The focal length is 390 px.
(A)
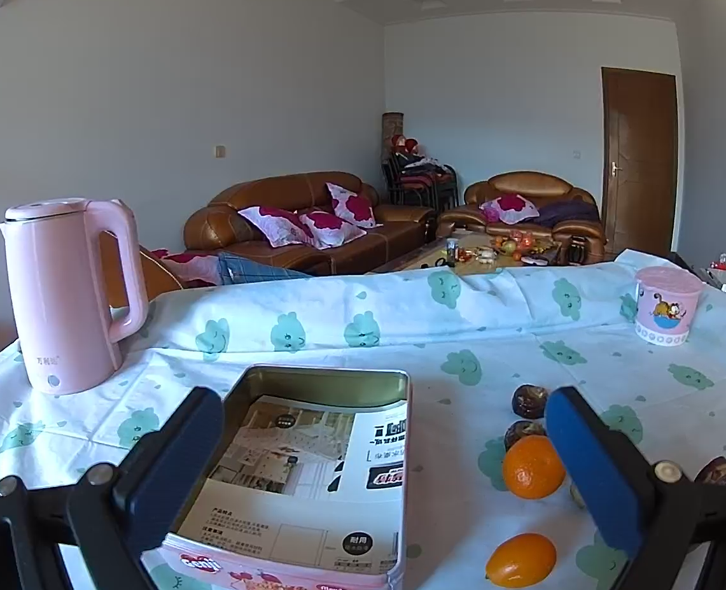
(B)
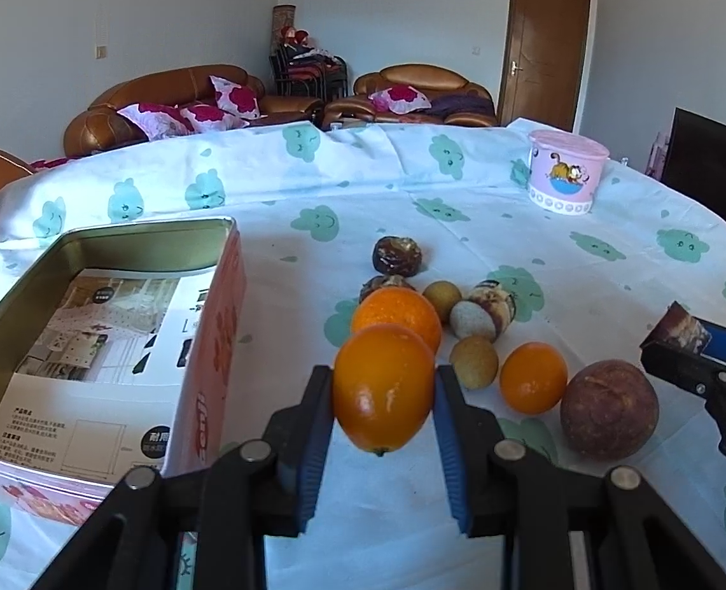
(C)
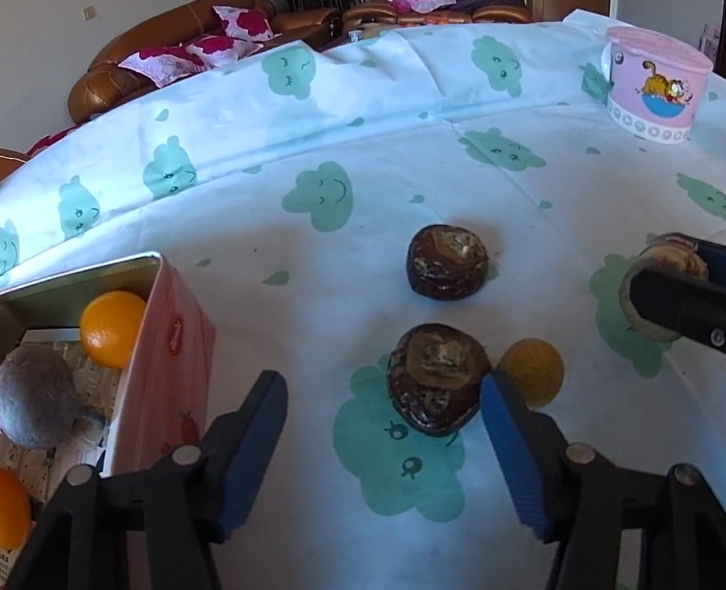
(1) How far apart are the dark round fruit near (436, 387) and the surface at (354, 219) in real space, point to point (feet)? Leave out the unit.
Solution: 0.4
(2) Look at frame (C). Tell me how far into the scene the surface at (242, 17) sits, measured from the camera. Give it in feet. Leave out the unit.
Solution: 7.4
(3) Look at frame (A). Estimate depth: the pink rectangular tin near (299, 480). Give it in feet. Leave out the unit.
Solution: 0.9
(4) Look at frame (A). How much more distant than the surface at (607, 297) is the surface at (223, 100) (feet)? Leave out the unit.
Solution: 6.7
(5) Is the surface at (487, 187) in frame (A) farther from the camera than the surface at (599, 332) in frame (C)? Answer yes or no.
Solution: Yes
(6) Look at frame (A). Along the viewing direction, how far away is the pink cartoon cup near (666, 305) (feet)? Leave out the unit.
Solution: 1.3
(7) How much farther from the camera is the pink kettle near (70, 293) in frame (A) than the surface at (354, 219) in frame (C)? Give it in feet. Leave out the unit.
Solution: 0.4
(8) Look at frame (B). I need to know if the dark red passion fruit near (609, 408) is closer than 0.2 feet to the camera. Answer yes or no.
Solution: No
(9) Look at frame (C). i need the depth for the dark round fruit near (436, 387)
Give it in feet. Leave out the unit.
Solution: 0.4
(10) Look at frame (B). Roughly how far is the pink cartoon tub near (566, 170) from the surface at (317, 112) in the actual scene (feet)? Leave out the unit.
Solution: 10.8
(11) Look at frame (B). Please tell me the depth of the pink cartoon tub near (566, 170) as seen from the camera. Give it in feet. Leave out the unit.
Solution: 1.2
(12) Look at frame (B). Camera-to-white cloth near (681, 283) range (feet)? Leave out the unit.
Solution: 1.0
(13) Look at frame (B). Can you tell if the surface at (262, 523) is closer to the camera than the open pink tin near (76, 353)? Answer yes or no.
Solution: Yes
